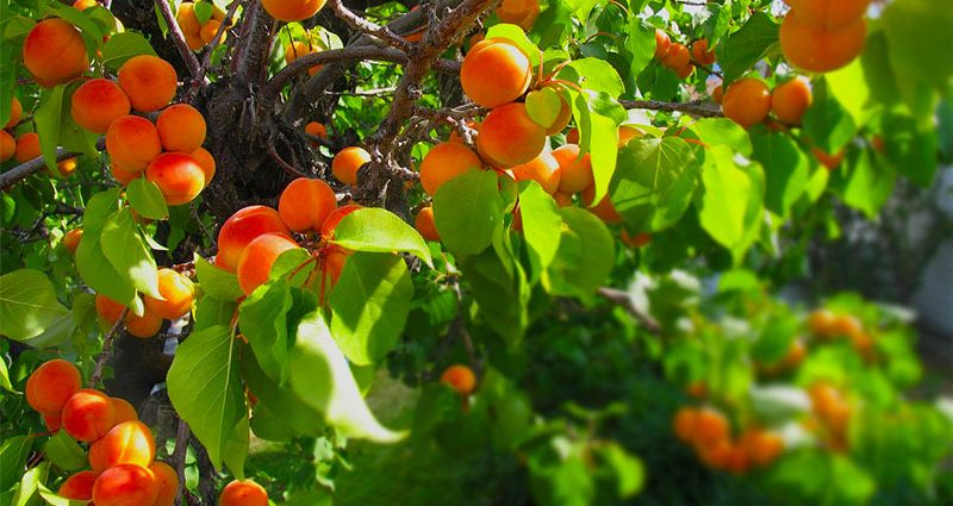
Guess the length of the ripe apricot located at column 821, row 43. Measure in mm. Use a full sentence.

The longest visible dimension of the ripe apricot located at column 821, row 43 is 39 mm.

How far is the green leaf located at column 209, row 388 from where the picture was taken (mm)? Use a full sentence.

The green leaf located at column 209, row 388 has a depth from the camera of 622 mm.

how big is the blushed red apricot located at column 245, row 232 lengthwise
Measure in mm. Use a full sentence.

A ruler laid along the blushed red apricot located at column 245, row 232 would read about 49 mm.

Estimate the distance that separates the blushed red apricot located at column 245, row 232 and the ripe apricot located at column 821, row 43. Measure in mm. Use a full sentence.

The ripe apricot located at column 821, row 43 lies at a distance from the blushed red apricot located at column 245, row 232 of about 366 mm.

